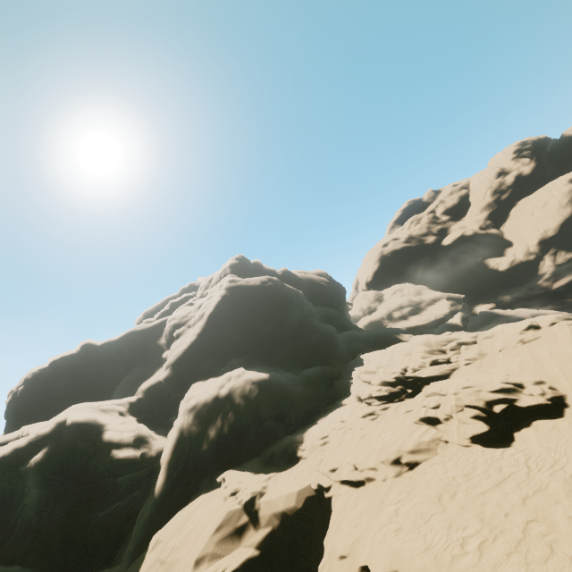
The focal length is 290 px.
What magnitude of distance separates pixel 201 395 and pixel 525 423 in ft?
76.0

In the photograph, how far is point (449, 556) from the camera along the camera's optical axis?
701 centimetres

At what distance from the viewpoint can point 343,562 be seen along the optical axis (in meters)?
9.07

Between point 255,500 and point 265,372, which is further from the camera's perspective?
point 265,372

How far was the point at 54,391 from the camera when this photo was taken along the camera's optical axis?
42812mm

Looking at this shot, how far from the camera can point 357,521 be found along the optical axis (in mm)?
10789

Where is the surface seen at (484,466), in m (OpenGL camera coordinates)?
(7.24, -6.55, -10.41)

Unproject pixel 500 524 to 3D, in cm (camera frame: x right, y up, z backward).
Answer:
(541, -600, -720)

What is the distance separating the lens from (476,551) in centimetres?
677

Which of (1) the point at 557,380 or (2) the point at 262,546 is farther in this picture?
(2) the point at 262,546

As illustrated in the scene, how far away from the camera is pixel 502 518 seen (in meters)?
7.33

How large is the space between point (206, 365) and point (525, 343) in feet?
96.9

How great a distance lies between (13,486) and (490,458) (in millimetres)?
35509

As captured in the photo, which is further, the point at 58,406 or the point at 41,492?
the point at 58,406

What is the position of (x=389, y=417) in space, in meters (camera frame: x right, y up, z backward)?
(6.30, -8.04, -17.45)

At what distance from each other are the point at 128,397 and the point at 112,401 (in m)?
3.10

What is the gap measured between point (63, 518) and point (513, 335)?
3335 cm

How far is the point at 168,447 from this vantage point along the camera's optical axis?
76.7 ft

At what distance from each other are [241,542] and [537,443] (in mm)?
14134

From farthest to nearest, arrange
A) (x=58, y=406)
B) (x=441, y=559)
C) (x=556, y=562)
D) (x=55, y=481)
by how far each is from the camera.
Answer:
1. (x=58, y=406)
2. (x=55, y=481)
3. (x=441, y=559)
4. (x=556, y=562)

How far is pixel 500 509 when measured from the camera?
25.2 ft

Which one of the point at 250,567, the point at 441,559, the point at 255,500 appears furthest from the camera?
the point at 255,500

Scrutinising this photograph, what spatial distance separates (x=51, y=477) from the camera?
2136cm
